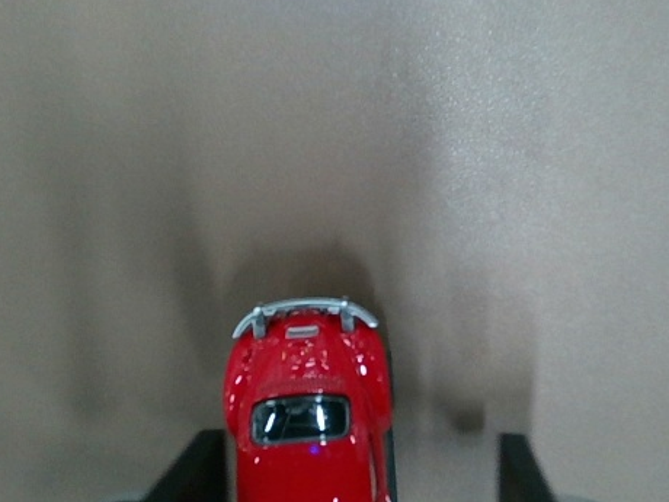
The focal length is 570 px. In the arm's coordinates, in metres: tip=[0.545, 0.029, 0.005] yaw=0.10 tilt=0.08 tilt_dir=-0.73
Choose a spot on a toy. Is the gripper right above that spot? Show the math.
Toy: pixel (311, 460)
Spot straight below the gripper: (367, 456)
Offset right in the image ≈ -0.012 m
Offset up in the image ≈ 0.017 m
Image right, in the arm's axes = (cos(yaw), sin(yaw)) = (cos(0.10), sin(0.10)) = (0.995, 0.100)
Image up, in the arm's axes = (-sin(yaw), cos(yaw)) = (-0.100, 0.995)
Move = offset right · image right + offset up · image up = -0.012 · (0.995, 0.100) + 0.017 · (-0.100, 0.995) = (-0.014, 0.016) m
Target = tip + move = (0.545, 0.029) + (-0.014, 0.016) = (0.531, 0.045) m
Distance to move = √((-0.014)² + 0.016²) = 0.021 m
Lined up (within 0.02 m)? 0.021 ≥ 0.02, so no
